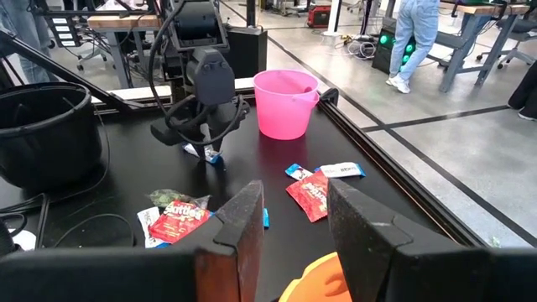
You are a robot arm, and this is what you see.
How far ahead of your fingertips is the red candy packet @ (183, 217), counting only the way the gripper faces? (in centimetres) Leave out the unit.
23.4
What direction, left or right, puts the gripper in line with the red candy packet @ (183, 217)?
left
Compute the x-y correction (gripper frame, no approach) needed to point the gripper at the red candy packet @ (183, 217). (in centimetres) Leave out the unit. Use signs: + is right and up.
[-13.2, -17.4]
